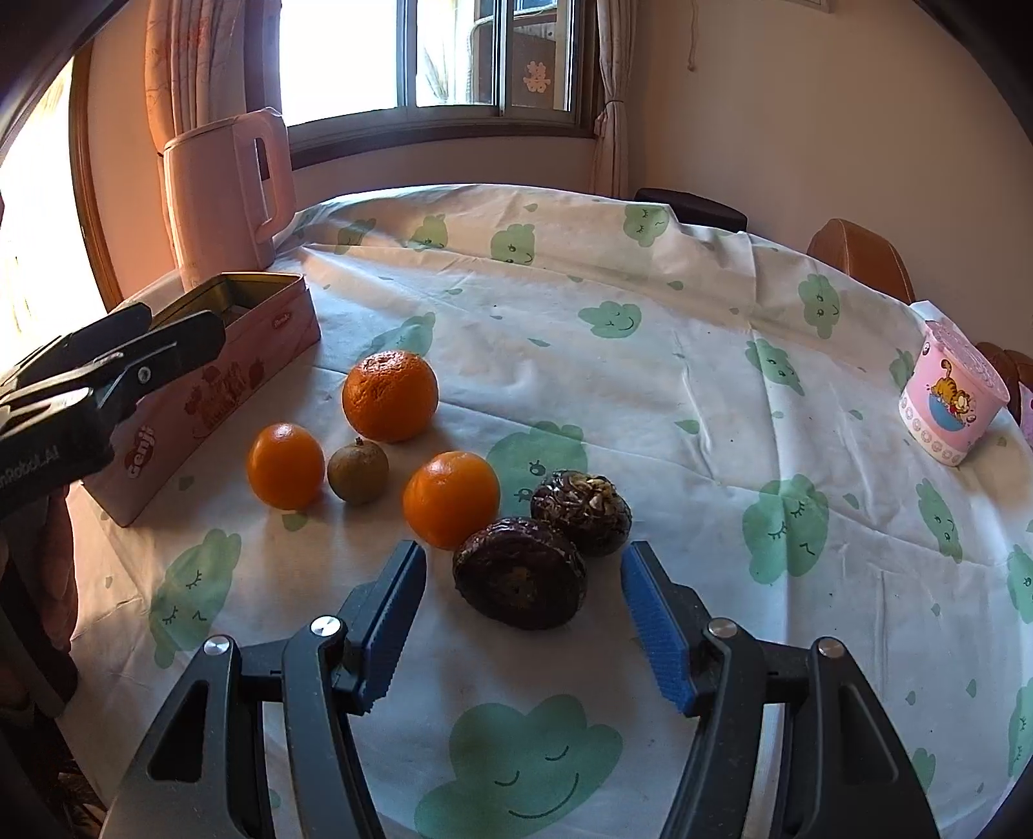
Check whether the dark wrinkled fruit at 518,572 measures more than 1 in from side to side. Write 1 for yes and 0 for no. 1
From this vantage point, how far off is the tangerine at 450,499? 5.0 in
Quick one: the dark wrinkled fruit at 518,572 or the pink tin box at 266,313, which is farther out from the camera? the pink tin box
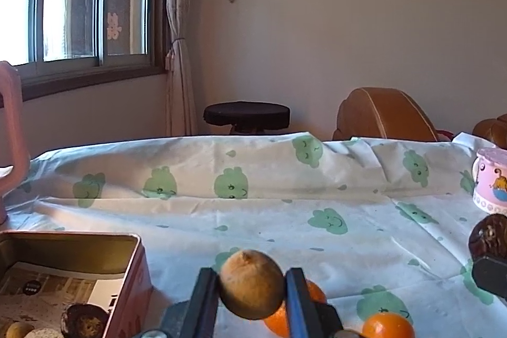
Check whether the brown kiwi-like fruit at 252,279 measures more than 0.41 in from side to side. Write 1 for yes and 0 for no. 1
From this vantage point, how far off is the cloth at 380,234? 13.0 in
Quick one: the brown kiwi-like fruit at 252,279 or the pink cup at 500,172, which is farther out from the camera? the pink cup
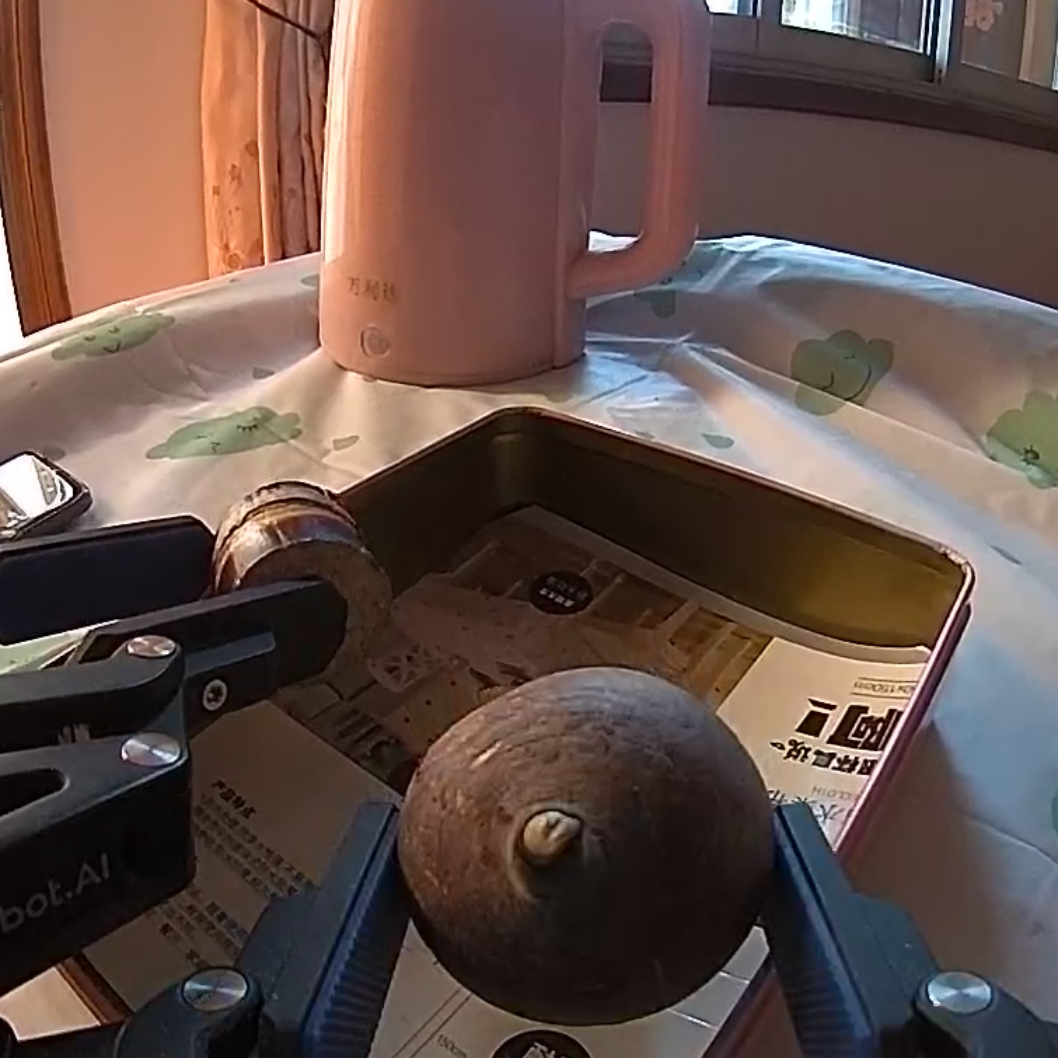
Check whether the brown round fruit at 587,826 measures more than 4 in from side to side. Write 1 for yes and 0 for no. 0
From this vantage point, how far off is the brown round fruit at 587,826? 3.5 in
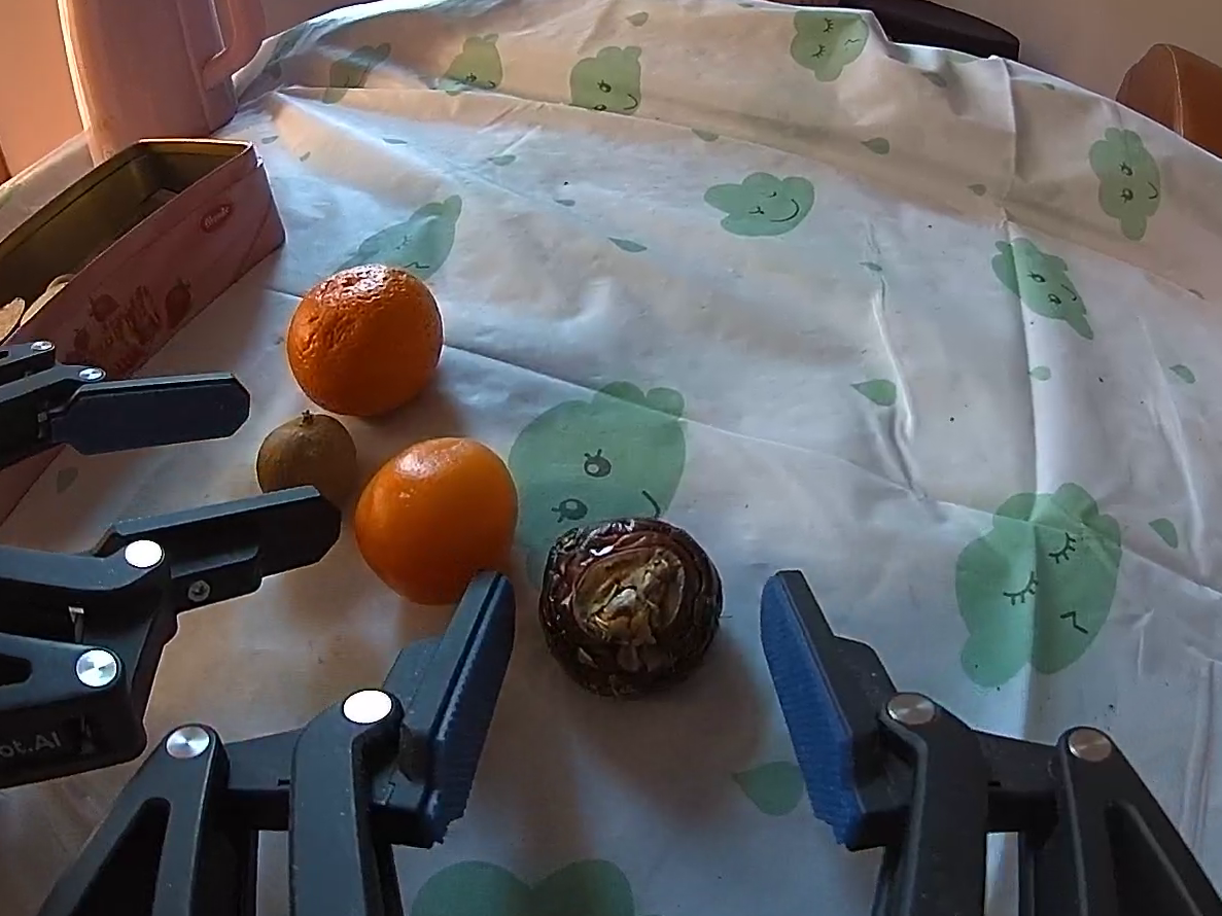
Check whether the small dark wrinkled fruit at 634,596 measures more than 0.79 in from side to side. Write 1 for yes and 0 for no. 1
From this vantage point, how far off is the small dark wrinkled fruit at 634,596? 4.4 in
